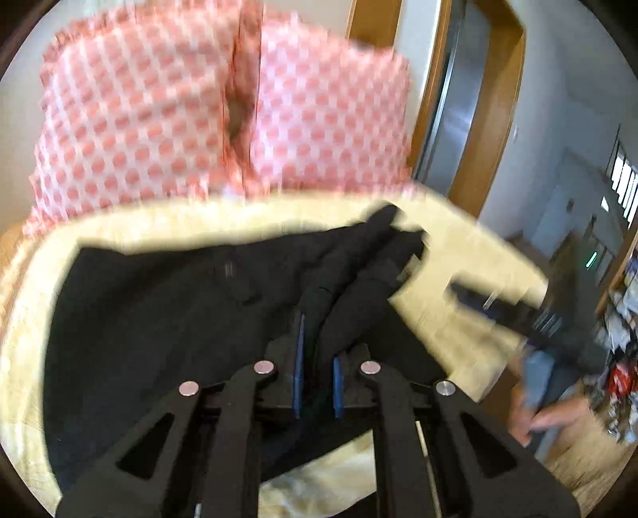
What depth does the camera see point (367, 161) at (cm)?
Approximately 49 cm.
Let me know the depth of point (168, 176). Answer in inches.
Approximately 14 in.
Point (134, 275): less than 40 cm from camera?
Yes.
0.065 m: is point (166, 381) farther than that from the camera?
Yes.
